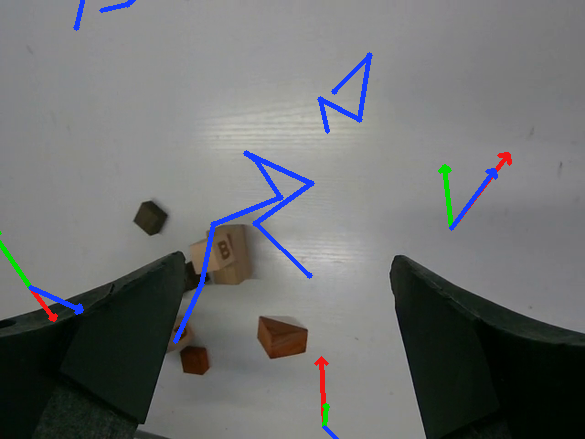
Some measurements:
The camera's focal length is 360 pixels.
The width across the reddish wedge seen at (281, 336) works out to 3.7 centimetres.
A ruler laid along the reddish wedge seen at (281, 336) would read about 5.5 centimetres.
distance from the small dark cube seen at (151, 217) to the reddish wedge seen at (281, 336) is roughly 20.3 centimetres
